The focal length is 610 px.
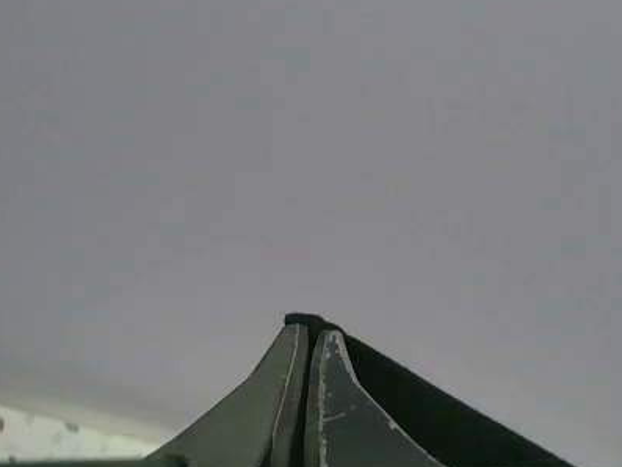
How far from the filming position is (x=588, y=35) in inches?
18.77

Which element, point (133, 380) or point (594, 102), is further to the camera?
point (133, 380)

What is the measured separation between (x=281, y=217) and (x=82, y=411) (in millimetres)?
336

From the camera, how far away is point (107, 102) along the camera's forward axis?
527mm

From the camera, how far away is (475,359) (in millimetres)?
649

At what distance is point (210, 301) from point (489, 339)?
11.55 inches

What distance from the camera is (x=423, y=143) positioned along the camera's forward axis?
0.53m

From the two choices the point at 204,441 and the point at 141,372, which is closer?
the point at 204,441

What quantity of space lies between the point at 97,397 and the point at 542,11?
0.60 metres

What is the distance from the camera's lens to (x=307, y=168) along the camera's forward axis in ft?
1.80

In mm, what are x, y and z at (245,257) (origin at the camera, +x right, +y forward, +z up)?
(-63, 599, -24)

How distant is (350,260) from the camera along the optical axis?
594 mm

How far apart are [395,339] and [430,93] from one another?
0.869ft

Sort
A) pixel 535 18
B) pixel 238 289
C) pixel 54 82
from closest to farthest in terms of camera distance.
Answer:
pixel 535 18 < pixel 54 82 < pixel 238 289

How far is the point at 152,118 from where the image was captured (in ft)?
1.75

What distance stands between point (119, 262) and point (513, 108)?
396mm

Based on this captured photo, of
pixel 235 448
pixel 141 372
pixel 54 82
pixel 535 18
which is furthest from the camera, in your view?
pixel 141 372

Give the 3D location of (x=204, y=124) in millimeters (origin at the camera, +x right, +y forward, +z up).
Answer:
(-91, 532, 93)

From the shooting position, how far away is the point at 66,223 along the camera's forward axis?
58.9 centimetres

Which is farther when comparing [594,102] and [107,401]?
[107,401]

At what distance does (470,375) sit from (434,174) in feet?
0.81

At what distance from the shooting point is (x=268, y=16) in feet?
1.59

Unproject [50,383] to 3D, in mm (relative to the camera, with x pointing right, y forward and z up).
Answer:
(-291, 697, -168)
